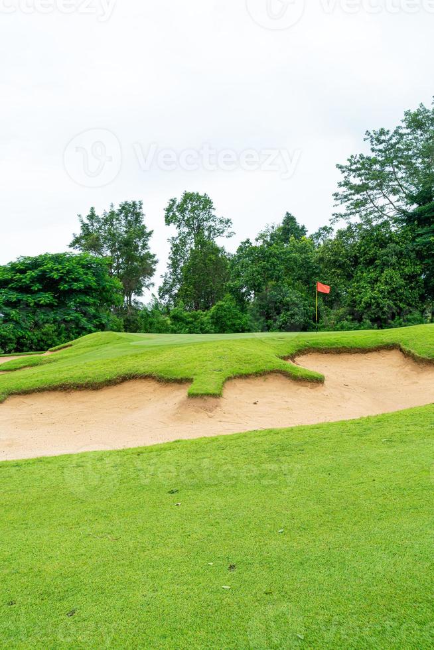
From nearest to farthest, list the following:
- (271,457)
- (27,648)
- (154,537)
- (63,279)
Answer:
(27,648)
(154,537)
(271,457)
(63,279)

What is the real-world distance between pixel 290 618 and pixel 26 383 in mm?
11361

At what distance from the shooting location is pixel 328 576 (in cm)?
308

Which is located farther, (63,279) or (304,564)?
(63,279)

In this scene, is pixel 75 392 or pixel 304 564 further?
pixel 75 392

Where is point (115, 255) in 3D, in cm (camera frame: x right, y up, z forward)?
(-1106, 765, 4828)

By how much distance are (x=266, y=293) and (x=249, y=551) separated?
108 ft

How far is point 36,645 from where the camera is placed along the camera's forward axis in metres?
2.68

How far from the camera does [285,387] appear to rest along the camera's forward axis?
37.6 feet

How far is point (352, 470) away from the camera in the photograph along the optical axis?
500cm

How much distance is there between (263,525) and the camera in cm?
388

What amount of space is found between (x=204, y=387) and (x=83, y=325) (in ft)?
72.3

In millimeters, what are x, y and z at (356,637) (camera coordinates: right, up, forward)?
(801, -1799, 2545)

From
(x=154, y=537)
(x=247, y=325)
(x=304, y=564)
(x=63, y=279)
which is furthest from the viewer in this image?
(x=247, y=325)

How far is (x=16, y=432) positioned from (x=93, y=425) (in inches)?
66.6

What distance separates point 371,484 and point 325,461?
3.14ft

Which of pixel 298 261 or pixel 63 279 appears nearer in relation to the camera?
pixel 63 279

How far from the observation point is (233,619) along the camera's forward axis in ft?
9.05

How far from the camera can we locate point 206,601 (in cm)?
292

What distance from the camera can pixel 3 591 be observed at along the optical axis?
3184mm

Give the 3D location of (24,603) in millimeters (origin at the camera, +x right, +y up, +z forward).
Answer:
(-1339, -1934, 3068)

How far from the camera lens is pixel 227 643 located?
2.58 meters

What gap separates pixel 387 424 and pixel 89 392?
782 centimetres
